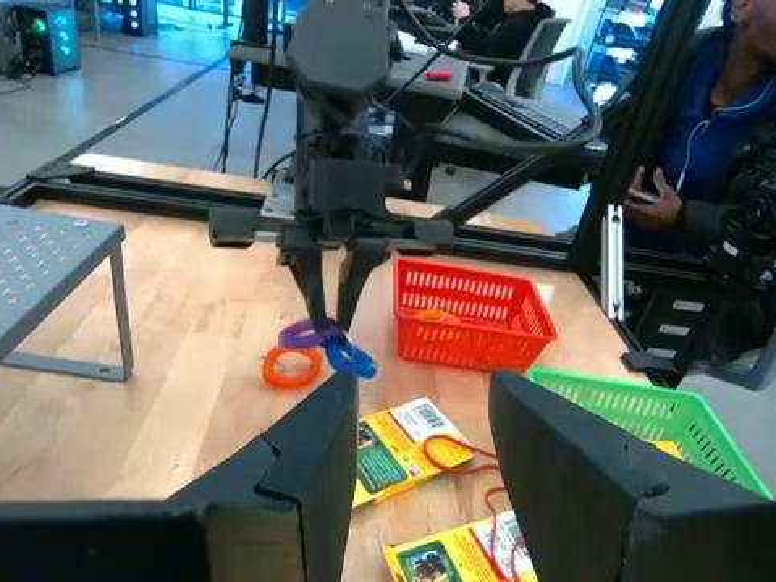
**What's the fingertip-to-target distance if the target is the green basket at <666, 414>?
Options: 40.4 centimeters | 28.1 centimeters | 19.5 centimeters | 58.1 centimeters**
40.4 centimeters

